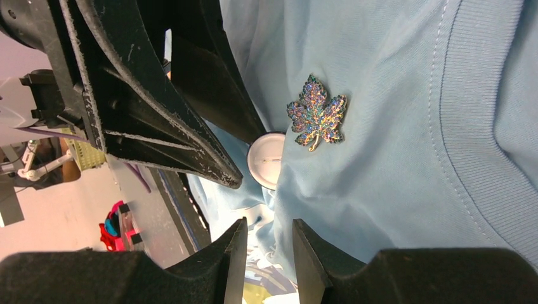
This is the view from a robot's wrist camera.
Operator: Is the small glittery brooch at <316, 115> on the gripper's right or left side? Reply in plain English.
Robot: My answer: right.
Operator: From this vantage point, how far off is the small glittery brooch at <316, 115>? Reply in plain English.
Robot: That's 6.0 in.
Operator: What's the distance between the gripper's fingertips and the white round disc at <264, 155>? Reply in plain English.
Robot: Something like 2.0 in.
